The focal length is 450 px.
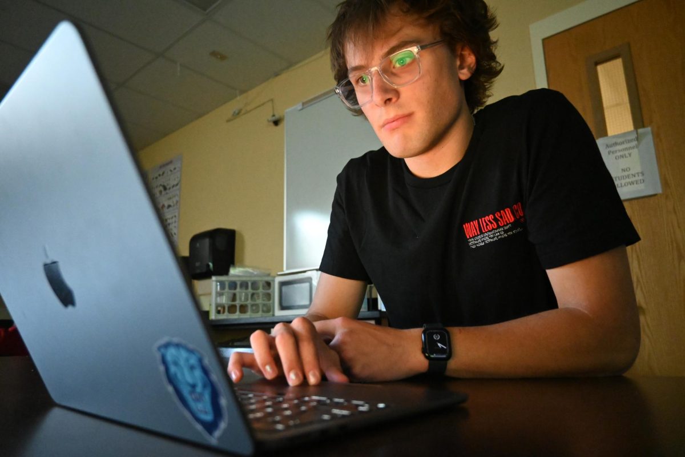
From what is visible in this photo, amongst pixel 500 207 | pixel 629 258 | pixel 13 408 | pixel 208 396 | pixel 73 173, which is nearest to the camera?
pixel 208 396

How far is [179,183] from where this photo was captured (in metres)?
4.11

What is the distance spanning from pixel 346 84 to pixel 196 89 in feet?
8.90

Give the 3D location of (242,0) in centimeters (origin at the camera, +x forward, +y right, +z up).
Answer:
(254, -56, 127)

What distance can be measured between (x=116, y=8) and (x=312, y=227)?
66.2 inches

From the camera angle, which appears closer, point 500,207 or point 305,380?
point 305,380

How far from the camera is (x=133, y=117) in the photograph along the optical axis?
392 cm

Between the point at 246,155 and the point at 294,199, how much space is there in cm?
74

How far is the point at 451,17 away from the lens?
1.05 meters

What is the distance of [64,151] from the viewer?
272 mm

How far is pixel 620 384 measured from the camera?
50 centimetres

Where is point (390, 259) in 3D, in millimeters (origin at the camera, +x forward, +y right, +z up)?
(1011, 107, -69)

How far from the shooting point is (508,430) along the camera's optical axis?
29 cm

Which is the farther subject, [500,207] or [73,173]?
[500,207]

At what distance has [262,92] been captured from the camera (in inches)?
135

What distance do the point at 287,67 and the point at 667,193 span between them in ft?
7.99

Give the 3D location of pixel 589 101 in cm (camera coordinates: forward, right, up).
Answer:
(193, 105, 54)

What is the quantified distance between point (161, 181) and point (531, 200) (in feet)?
13.5

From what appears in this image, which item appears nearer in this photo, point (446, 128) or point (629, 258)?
point (446, 128)

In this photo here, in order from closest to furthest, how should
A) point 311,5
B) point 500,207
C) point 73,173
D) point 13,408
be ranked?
point 73,173, point 13,408, point 500,207, point 311,5

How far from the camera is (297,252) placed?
295 centimetres

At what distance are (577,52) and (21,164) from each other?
2.22m

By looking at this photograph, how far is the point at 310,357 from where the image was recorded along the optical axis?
495mm
